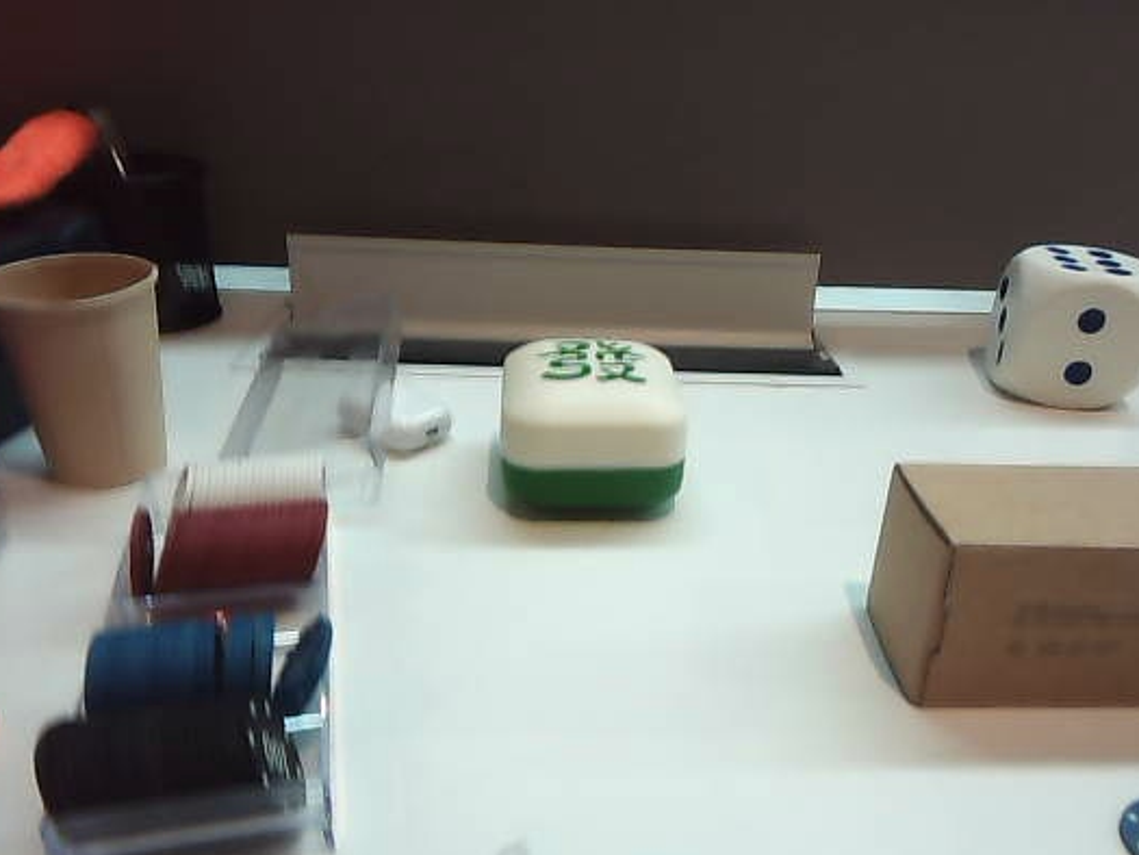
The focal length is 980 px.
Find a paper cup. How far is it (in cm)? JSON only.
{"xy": [87, 363], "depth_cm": 44.3}
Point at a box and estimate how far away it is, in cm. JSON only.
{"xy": [1085, 584], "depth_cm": 33.5}
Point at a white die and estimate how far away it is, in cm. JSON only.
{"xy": [1077, 324], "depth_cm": 58.4}
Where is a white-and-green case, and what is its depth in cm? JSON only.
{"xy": [593, 424], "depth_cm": 44.0}
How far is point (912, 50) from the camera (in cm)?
66.5
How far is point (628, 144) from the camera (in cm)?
68.9
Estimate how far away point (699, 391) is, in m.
0.614
